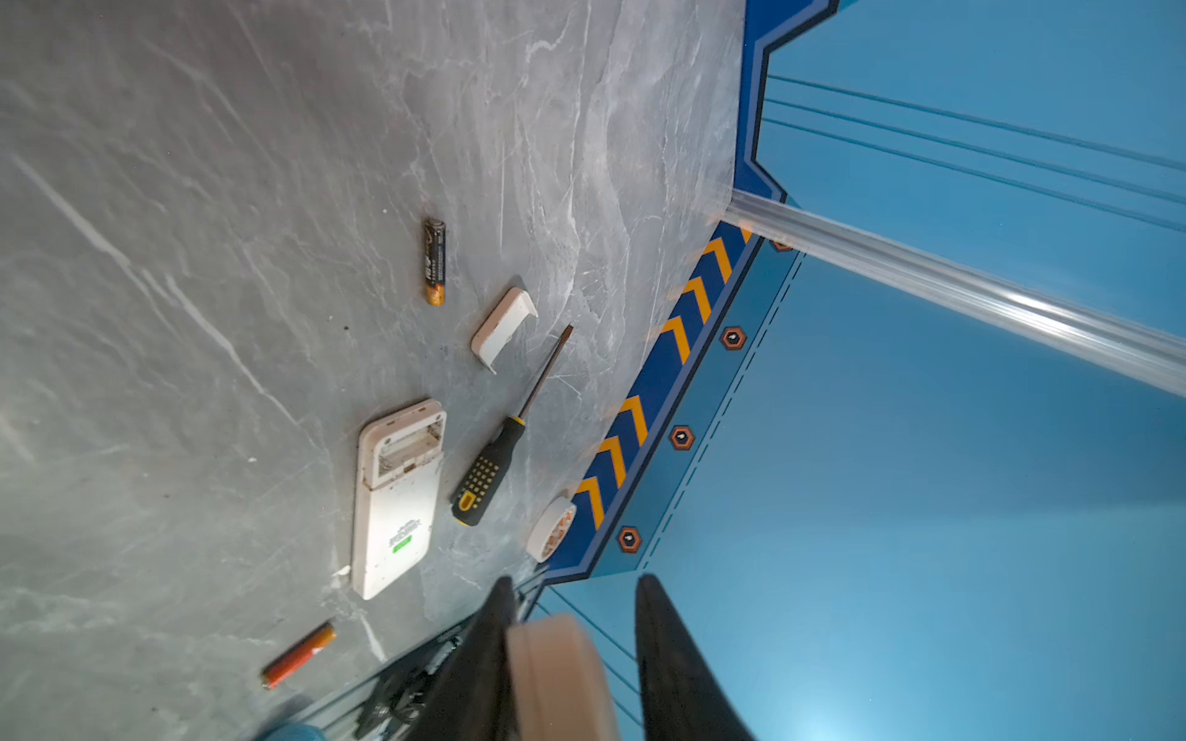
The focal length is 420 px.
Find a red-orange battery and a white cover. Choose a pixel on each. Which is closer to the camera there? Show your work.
Red-orange battery: at (299, 655), depth ≈ 27.1 cm
White cover: at (504, 326), depth ≈ 30.4 cm
Comparison: 27.1 < 30.4
Closer to the camera: red-orange battery
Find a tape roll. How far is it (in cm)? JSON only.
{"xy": [551, 528], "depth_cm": 59.7}
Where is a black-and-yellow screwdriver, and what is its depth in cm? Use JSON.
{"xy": [507, 436], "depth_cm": 37.0}
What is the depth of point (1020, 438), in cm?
61.3
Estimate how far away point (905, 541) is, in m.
0.63
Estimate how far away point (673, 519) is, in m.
0.74
